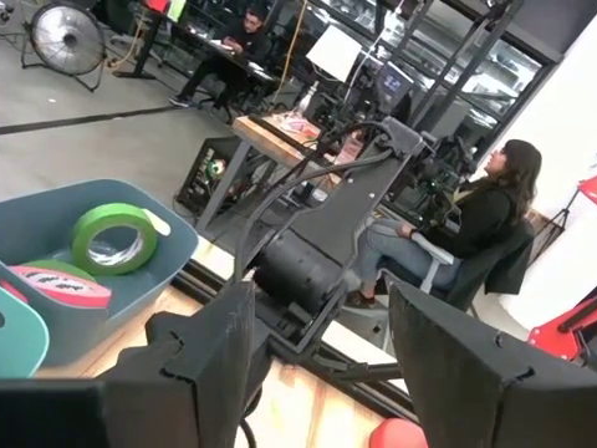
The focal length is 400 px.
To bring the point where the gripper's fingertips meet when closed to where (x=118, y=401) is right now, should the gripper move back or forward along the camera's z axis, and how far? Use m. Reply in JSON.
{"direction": "back", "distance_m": 0.073}

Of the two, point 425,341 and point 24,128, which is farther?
point 24,128

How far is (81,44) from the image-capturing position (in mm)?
3217

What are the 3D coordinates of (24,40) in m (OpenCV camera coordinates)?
(-2.395, -1.603, 3.428)

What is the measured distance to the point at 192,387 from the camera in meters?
0.057

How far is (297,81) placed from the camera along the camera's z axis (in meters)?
3.628

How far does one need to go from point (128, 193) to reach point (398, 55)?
3.750 metres

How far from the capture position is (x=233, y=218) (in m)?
2.435

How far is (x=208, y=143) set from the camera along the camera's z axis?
2424 millimetres

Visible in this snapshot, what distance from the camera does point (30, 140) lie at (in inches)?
90.47

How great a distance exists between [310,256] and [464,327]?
0.240m

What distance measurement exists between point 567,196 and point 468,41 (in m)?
1.641

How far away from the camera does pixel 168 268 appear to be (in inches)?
24.62

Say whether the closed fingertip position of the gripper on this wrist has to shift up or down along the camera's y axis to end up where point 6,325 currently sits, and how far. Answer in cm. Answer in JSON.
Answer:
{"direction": "down", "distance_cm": 7.4}

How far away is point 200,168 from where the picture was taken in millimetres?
2438

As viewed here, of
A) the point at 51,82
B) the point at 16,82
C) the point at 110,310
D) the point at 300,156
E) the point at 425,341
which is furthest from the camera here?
the point at 51,82

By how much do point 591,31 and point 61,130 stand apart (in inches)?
167.13

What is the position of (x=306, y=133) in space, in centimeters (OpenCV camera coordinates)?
(4.2, -47.9, 215.3)

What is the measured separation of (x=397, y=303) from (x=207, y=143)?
96.51 inches

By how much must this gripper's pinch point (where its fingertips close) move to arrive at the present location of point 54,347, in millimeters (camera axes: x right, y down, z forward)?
(-273, 115, 317)

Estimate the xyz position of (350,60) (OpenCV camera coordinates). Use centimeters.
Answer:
(26.8, -85.4, 211.4)

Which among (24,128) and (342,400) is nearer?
(342,400)

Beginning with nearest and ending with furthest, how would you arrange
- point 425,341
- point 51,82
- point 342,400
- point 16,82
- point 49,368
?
point 425,341 < point 49,368 < point 342,400 < point 16,82 < point 51,82

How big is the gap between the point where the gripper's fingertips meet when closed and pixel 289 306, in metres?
0.204

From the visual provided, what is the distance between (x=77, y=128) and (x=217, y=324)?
10.178 feet

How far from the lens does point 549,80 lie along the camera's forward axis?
359.5 cm
